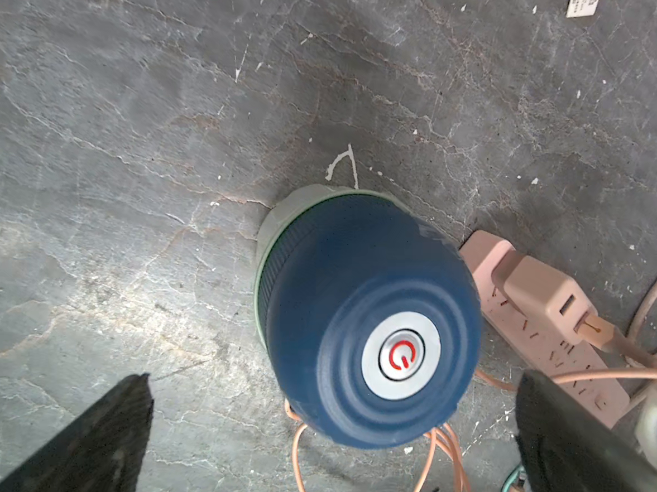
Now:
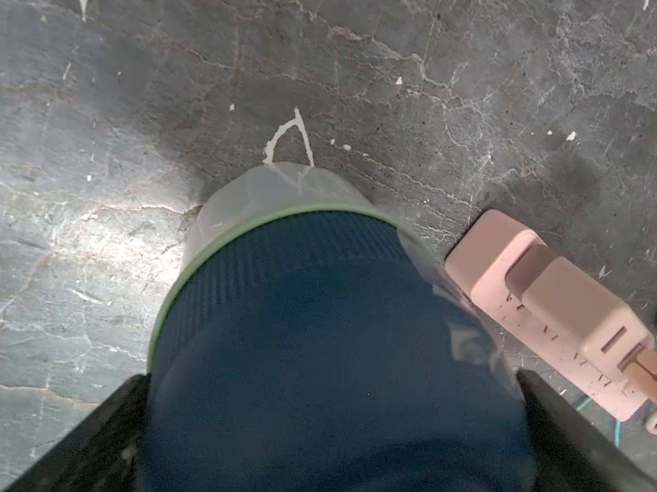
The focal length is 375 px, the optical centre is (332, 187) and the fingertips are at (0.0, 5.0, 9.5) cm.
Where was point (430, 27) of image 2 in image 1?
[435, 99]
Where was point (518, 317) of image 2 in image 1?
[502, 312]
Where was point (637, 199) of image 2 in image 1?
[592, 237]
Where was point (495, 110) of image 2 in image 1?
[479, 157]
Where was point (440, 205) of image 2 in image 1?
[442, 222]
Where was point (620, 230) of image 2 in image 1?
[581, 260]
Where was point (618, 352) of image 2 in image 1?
[572, 316]
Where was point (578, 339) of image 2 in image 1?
[542, 304]
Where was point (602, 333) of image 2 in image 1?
[558, 297]
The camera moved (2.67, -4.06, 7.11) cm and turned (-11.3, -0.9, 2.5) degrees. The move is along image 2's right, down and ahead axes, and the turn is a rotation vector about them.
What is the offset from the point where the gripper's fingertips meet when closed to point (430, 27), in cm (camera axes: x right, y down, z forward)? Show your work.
Same point in image 1: (435, 99)
Lens distortion: small
Without the rotation = (435, 99) rotated by (11.3, 0.9, -2.5) degrees = (443, 10)
Parallax in y = 10 − 27 = -17 px
Pixels from centre = 10 − 187 = -177 px
Depth = (focal length × move down − pixels from centre × move ahead) ÷ parallax = (375 × (-4.06) − (-177) × 7.11) ÷ (-17) = (-1522.5 − (-1258.47)) ÷ (-17) = -264.03 ÷ (-17) = 15.5 cm
Right of the camera ≈ 4.1 cm
Down from the camera ≈ -6.2 cm
Offset = (right, down, depth) − fingertips = (4.1, -6.2, 15.5) − (0.0, 5.0, 9.5) = (4.1, -11.2, 6.0) cm
Between the fingers? no
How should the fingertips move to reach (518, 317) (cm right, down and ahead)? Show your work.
Same point in image 1: (502, 312)
Lens distortion: small
Without the rotation = (502, 312) rotated by (11.3, 0.9, -2.5) degrees = (505, 227)
Parallax in y = 227 − 317 = -90 px
Pixels from centre = 227 − 187 = 40 px
Depth = (focal length × move down − pixels from centre × move ahead) ÷ parallax = (375 × (-4.06) − 40 × 7.11) ÷ (-90) = (-1522.5 − 284.4) ÷ (-90) = -1806.9 ÷ (-90) = 20.1 cm
Right of the camera ≈ 10.1 cm
Down from the camera ≈ 6.5 cm
Offset = (right, down, depth) − fingertips = (10.1, 6.5, 20.1) − (0.0, 5.0, 9.5) = (10.1, 1.5, 10.6) cm
Between the fingers? no
